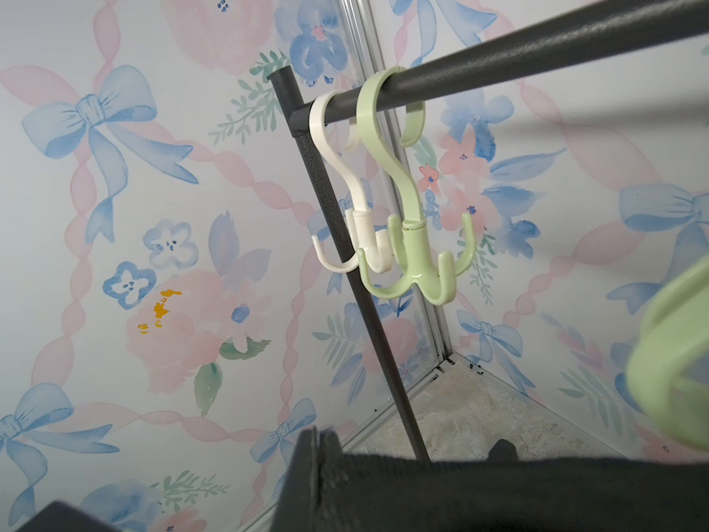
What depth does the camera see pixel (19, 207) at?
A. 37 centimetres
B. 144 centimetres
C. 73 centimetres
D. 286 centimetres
A
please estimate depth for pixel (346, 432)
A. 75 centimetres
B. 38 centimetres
A
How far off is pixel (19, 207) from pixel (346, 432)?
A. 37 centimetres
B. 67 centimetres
B
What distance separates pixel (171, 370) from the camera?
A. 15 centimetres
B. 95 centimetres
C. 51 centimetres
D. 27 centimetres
C
